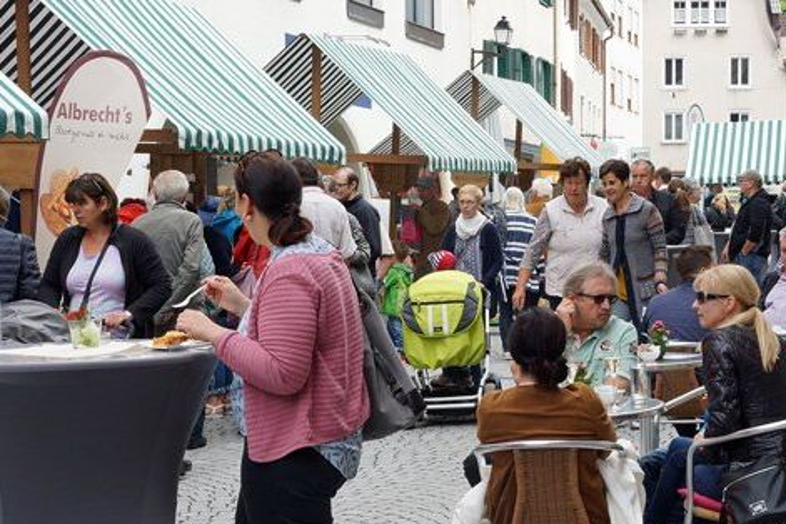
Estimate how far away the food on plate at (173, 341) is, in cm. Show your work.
Opposite edges: (152, 346), (189, 338)
Physical size ≈ 11.4 cm
Size in pixels = √((189 − 152)² + (346 − 338)²) = 38 px
Focal length ≈ 1800 px
Depth = focal length × physical size / size in pixels = 1800 × 11.4 / 38 = 540.0 cm
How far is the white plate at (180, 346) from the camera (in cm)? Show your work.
Opposite edges: (141, 346), (209, 345)
Physical size ≈ 20.5 cm
Size in pixels = √((209 − 141)² + (346 − 345)²) = 68 px
Depth = focal length × physical size / size in pixels = 1800 × 20.5 / 68 = 542.6 cm
